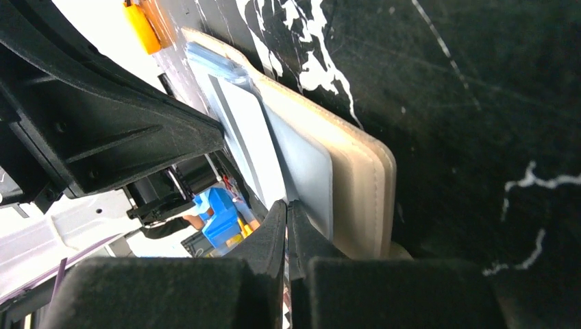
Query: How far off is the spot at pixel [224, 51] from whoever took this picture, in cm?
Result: 13.6 cm.
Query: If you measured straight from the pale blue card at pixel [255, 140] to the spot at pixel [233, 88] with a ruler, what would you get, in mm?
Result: 26 mm.
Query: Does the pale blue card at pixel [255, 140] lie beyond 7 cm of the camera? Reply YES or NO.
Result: YES.
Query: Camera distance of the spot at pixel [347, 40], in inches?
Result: 2.5 in.
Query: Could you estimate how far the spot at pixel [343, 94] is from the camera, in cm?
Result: 7.5 cm.
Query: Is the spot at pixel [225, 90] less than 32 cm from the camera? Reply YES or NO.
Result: YES.
